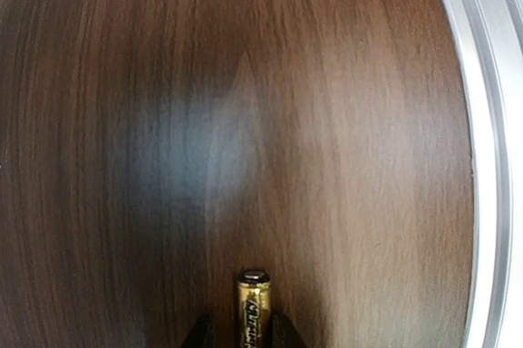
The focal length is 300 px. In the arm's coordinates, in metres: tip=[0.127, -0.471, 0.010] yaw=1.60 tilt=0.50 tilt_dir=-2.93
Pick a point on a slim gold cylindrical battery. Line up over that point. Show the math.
Slim gold cylindrical battery: pixel (254, 283)
Spot straight below the gripper: (243, 327)
Offset right in the picture ≈ 0.003 m
Offset up in the picture ≈ 0.016 m
Picture right, in the arm's axes = (cos(yaw), sin(yaw)) = (cos(1.60), sin(1.60)) = (-0.029, 1.000)
Picture up, in the arm's axes = (-sin(yaw), cos(yaw)) = (-1.000, -0.029)
Move = offset right × picture right + offset up × picture up = 0.003 × (-0.029, 1.000) + 0.016 × (-1.000, -0.029) = (-0.016, 0.003) m
Target = tip + move = (0.127, -0.471) + (-0.016, 0.003) = (0.111, -0.468) m
Distance to move = √((-0.016)² + 0.003²) = 0.016 m
Lined up before moving (within 0.02 m)? 0.016 < 0.02, so yes
